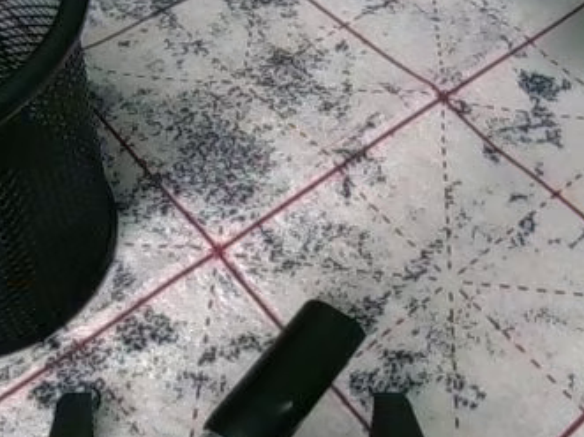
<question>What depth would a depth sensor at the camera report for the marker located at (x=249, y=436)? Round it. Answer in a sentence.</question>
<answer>From the lens, the marker located at (x=249, y=436) is about 17 cm away.</answer>
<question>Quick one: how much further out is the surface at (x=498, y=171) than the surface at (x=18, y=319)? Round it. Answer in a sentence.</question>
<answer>Behind the surface at (x=18, y=319), at a greater camera distance, sits the surface at (x=498, y=171), by 6 cm.</answer>
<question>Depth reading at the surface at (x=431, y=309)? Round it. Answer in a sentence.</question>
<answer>The surface at (x=431, y=309) appears at a camera distance of 21 cm.</answer>
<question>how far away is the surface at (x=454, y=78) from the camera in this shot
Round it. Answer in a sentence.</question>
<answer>The distance between the lens and the surface at (x=454, y=78) is 26 cm.</answer>
